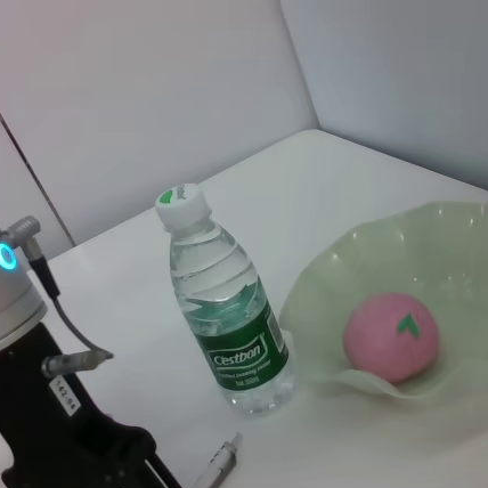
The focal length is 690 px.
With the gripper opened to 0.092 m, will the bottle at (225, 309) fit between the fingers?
Yes
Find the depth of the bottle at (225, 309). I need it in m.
0.465 m
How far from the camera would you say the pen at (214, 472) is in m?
0.472 m
